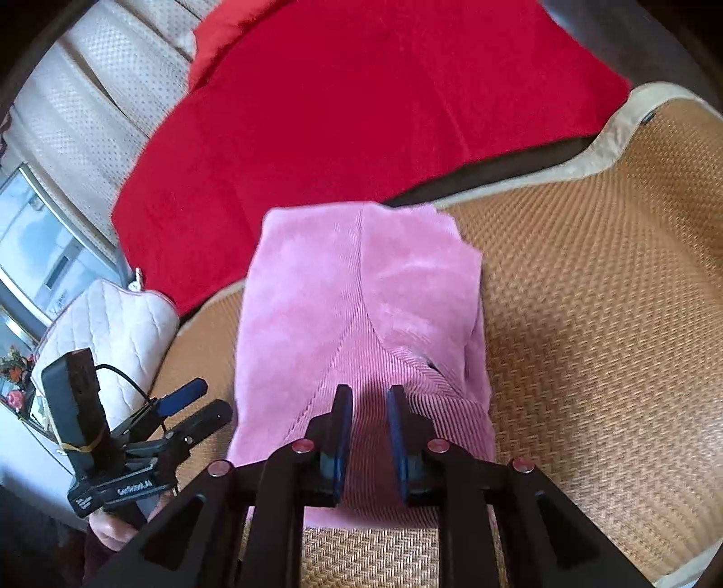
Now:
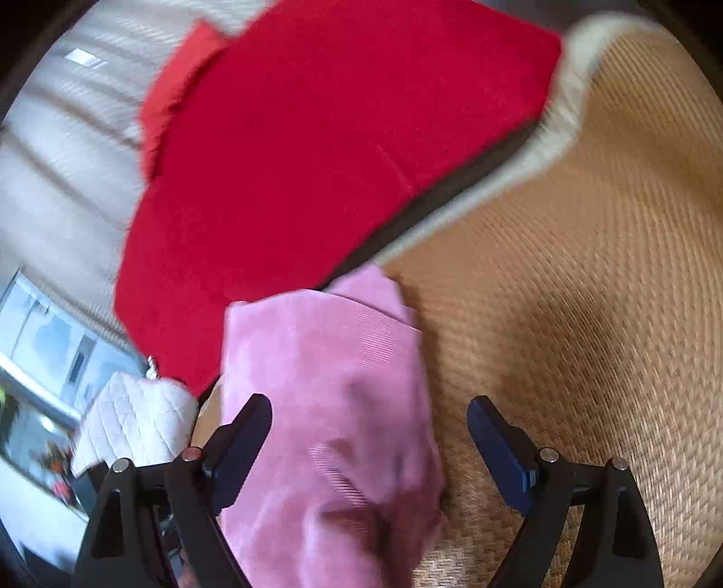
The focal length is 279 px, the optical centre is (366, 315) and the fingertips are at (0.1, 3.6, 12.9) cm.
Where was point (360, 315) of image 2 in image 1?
[429, 233]
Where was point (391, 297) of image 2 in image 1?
[454, 230]
